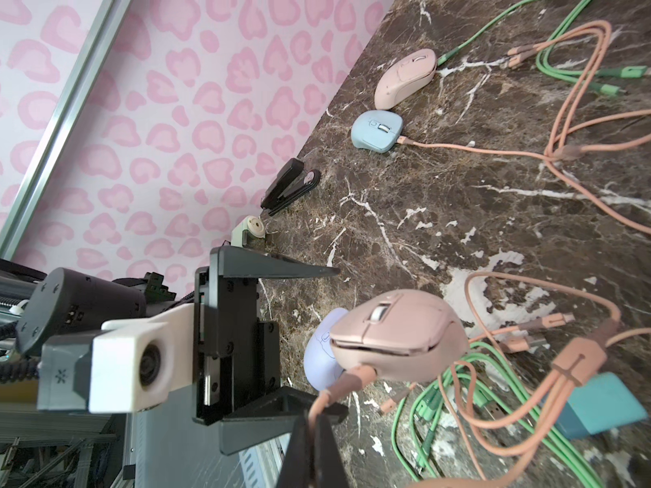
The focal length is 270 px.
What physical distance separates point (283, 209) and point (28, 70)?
0.484m

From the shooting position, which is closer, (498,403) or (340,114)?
(498,403)

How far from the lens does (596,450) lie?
0.208 metres

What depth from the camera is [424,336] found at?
0.114 meters

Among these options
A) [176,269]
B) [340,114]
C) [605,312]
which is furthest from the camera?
[176,269]

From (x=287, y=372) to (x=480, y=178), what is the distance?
0.366 m

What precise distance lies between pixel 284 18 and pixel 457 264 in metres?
0.583

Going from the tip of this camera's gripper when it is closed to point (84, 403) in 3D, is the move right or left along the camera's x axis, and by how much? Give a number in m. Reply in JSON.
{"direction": "left", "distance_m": 0.095}

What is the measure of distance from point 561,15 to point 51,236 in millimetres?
921

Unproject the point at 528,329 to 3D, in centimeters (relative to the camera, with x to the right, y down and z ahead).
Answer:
(18.0, 7.1, 25.6)

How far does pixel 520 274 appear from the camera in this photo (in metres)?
0.275

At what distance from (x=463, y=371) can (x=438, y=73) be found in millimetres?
400

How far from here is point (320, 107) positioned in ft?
2.300

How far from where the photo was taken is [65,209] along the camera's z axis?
1.765 feet

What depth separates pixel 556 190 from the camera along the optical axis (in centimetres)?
28.0

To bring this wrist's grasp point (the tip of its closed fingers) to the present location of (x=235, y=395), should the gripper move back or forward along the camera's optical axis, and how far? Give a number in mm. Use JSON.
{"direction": "forward", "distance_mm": 92}

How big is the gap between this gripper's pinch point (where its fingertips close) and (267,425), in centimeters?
9.2

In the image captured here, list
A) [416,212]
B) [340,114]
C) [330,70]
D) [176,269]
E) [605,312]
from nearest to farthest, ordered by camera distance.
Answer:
[605,312] < [416,212] < [340,114] < [330,70] < [176,269]

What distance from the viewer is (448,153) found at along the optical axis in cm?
37.4

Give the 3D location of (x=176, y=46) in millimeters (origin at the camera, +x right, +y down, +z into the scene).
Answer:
(-288, -356, 510)

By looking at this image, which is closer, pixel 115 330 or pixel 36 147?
pixel 115 330

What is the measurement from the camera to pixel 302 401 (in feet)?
0.637

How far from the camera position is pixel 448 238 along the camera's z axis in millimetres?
333

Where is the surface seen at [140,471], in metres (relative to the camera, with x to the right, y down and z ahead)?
(-0.439, 0.504, 0.618)

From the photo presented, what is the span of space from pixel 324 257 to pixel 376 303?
1.096 feet

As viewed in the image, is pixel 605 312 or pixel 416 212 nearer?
pixel 605 312

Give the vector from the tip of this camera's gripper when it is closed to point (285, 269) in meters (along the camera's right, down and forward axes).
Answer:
(-0.022, -0.036, 0.084)
